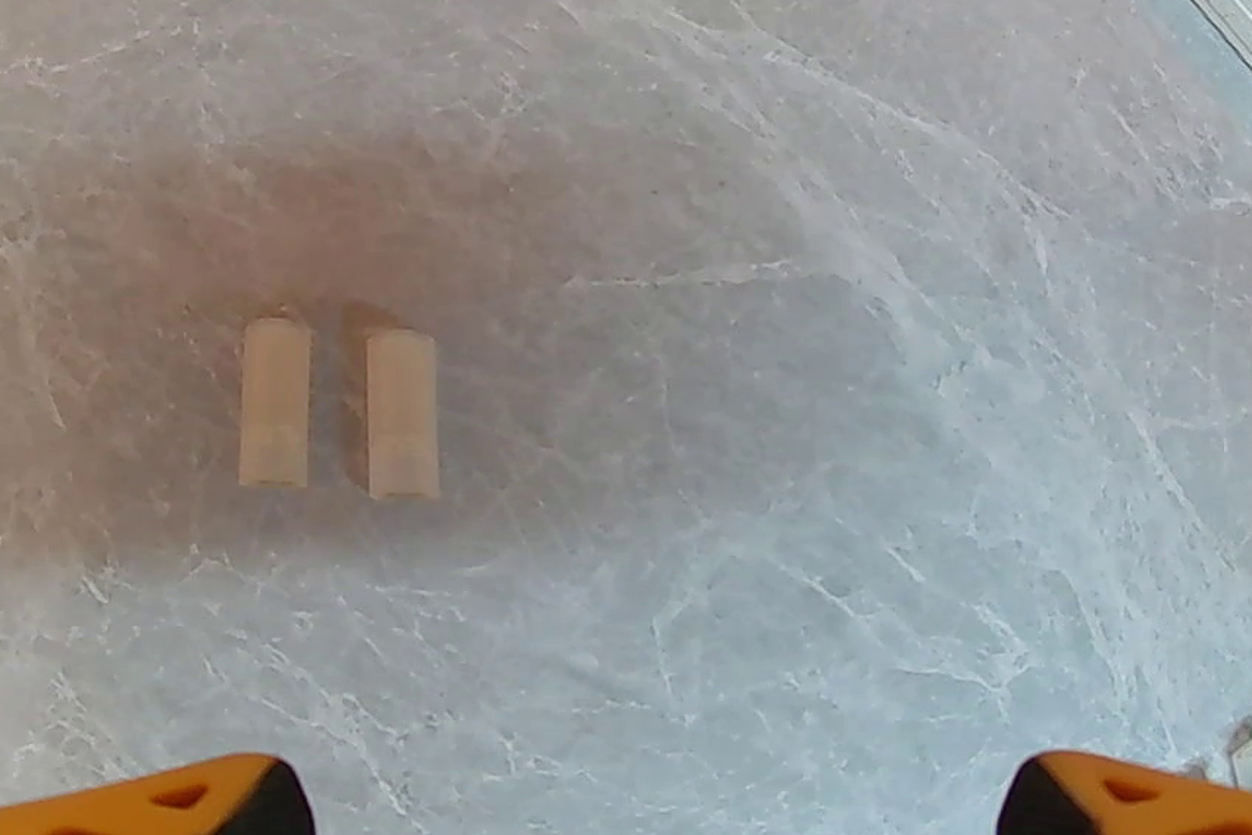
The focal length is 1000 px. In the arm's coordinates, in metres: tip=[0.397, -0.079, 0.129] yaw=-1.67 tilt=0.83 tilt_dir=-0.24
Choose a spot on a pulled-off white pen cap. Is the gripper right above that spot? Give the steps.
Pulled-off white pen cap: pixel (274, 416)
Where the gripper would land: (498, 706)
Gap right in the image ≈ -0.052 m
Gap up in the image ≈ 0.062 m
Image right, in the arm's axes = (cos(yaw), sin(yaw)) = (cos(-1.67), sin(-1.67)) = (-0.099, -0.995)
Image up, in the arm's axes = (-sin(yaw), cos(yaw)) = (0.995, -0.099)
Move = gap right * image right + gap up * image up = -0.052 * (-0.099, -0.995) + 0.062 * (0.995, -0.099) = (0.067, 0.046) m
Target = tip + move = (0.397, -0.079) + (0.067, 0.046) = (0.464, -0.033) m
Distance to move = sqrt(0.067^2 + 0.046^2) = 0.081 m
Lined up (within 0.02 m)? 0.081 >= 0.02, so no
